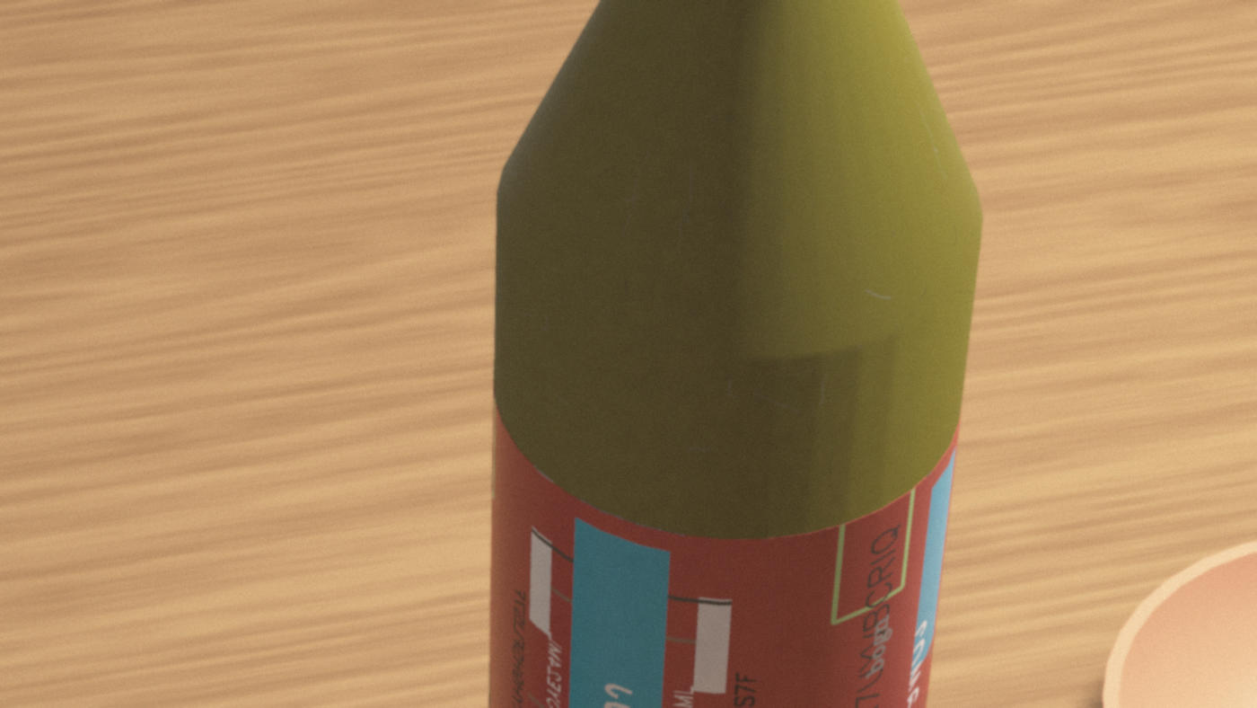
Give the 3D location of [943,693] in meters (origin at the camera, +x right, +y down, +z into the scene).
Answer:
(0.065, 0.070, 0.753)

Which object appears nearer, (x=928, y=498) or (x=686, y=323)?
(x=686, y=323)

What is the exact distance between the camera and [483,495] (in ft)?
2.611

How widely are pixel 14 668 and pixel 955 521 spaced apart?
0.204 metres

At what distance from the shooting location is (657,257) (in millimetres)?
538

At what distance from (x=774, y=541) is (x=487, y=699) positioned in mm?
195

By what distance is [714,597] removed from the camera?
570 mm

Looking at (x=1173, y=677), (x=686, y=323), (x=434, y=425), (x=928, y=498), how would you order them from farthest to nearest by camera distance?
(x=434, y=425) > (x=1173, y=677) > (x=928, y=498) > (x=686, y=323)

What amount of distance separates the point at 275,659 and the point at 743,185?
25.4 centimetres

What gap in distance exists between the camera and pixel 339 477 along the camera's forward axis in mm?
799

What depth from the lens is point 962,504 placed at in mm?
799

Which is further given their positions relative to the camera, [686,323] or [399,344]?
[399,344]

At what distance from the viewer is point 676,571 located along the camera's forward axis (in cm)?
56.7

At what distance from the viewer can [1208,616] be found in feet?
2.443

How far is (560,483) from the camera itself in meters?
0.570

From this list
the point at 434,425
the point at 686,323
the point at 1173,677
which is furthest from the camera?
the point at 434,425

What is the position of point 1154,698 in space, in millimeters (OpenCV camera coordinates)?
(105, 69, 730)

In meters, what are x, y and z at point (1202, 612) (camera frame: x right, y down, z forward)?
(0.117, 0.053, 0.744)

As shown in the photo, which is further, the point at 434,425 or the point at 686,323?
the point at 434,425

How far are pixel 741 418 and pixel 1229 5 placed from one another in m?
0.446

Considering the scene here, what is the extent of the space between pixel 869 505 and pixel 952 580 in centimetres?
21.7

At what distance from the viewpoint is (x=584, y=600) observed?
580 mm

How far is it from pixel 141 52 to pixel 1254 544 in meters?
0.327
